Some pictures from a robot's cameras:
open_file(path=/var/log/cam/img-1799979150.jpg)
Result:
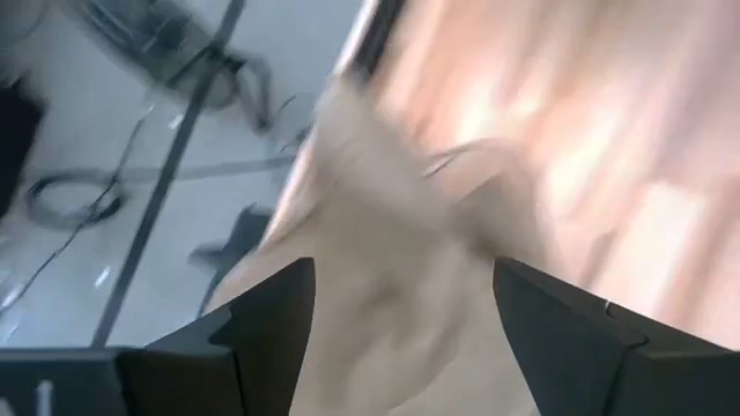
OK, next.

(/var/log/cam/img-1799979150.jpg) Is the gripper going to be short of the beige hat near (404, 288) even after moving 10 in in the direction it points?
no
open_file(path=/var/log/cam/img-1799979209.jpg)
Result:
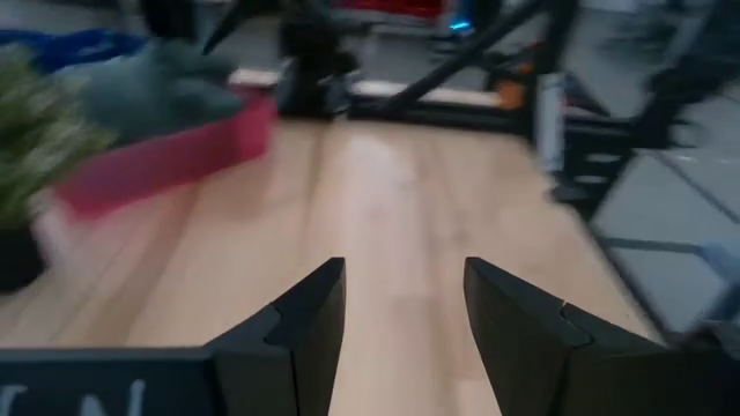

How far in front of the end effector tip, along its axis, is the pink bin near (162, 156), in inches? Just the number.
12.0
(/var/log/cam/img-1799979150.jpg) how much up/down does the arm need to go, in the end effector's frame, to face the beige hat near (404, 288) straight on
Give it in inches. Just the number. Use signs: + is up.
-4.8
